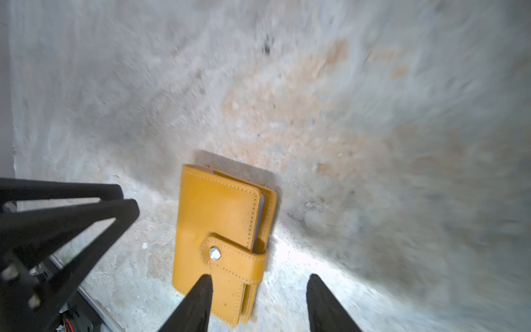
Operator: Approach-axis distance from fingertips to the snap at x=214, y=253, please.
Robot: Something like 30 millimetres.
Operator: To get my fingers lined up with the snap at x=214, y=253, which way and how far do I move sideways?
Robot: From here, 30 millimetres left.
